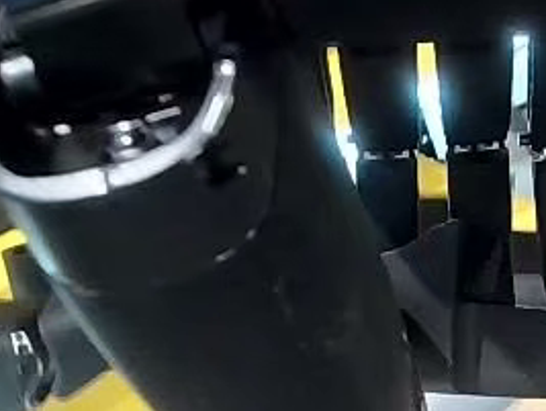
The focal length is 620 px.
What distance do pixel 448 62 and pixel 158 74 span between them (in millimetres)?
74

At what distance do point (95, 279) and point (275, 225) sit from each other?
1.6cm

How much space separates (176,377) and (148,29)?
0.03 m

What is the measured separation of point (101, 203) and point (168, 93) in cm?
1.1

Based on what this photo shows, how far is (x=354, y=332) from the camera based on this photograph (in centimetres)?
6.7

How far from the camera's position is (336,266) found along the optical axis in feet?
0.21

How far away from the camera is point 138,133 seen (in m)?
0.06

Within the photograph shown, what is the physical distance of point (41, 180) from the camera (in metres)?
0.06

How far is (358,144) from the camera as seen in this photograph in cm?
12.7

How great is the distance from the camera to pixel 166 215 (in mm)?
55

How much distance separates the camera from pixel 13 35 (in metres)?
0.06

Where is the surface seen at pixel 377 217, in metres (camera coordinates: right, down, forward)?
(0.021, 0.002, 0.125)

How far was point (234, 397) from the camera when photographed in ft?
0.22

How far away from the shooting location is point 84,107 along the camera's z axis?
60 millimetres

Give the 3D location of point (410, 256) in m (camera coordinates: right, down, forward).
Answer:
(0.026, 0.009, 0.114)

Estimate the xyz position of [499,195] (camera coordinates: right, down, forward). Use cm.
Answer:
(4.6, -0.3, 12.1)

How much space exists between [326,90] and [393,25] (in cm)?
1.1
